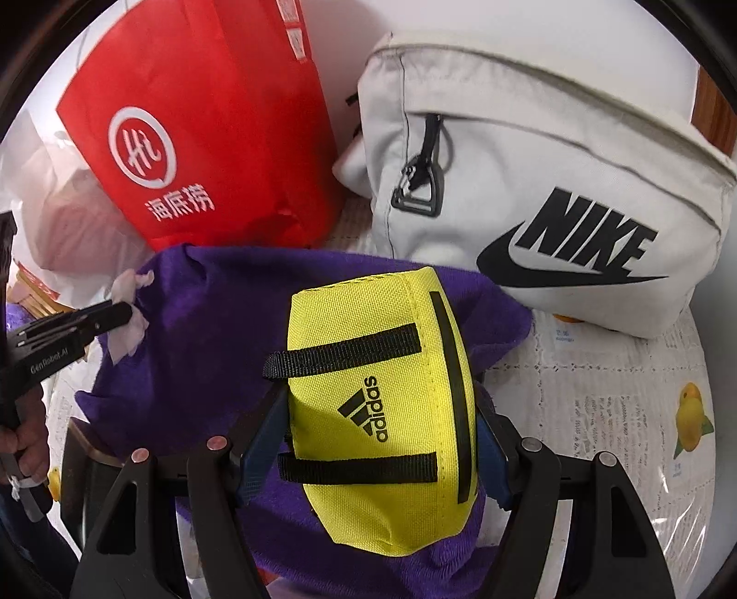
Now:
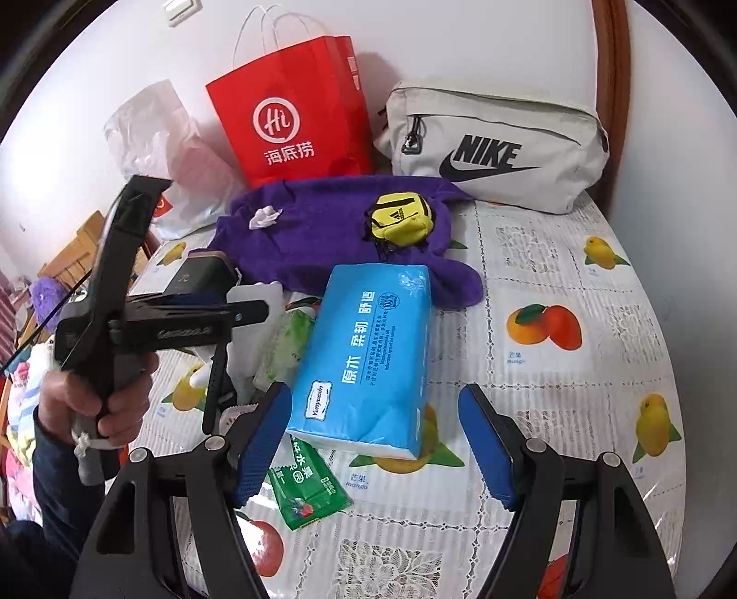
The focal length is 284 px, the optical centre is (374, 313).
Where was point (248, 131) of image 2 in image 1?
[113, 167]
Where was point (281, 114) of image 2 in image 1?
[143, 137]
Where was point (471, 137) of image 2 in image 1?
[568, 197]
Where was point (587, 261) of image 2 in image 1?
[677, 449]
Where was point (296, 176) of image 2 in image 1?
[201, 241]
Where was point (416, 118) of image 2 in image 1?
[430, 122]
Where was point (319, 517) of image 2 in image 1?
out of view
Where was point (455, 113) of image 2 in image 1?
[537, 124]
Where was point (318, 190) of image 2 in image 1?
[236, 270]
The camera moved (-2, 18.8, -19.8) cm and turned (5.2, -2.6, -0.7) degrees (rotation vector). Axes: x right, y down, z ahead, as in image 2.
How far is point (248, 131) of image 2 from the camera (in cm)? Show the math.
Match in image 1: (113, 167)
Lens distortion: too large to triangulate
Depth ≈ 37.2 cm
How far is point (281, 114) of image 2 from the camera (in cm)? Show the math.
Match in image 1: (143, 137)
Lens distortion: too large to triangulate
Depth ≈ 34.3 cm
